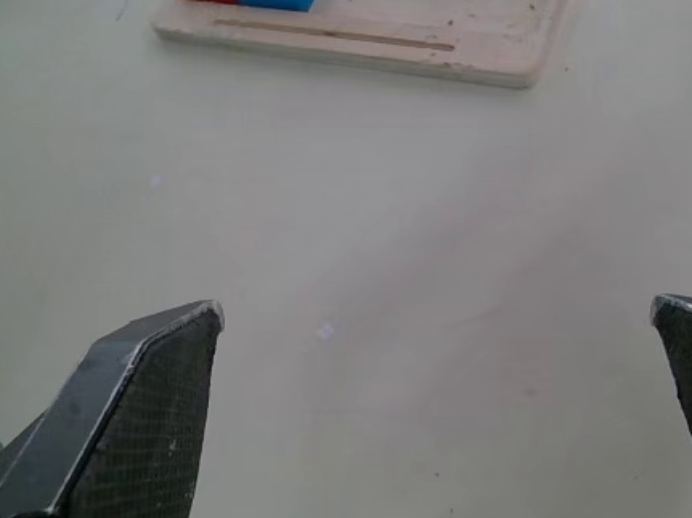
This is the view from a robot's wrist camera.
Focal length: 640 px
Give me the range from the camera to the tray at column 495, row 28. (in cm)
24.3

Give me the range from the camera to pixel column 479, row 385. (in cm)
17.6

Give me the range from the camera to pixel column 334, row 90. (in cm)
25.4

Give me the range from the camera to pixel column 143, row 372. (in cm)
7.4

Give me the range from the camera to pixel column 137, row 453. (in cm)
7.0

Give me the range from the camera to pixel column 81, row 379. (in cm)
7.1

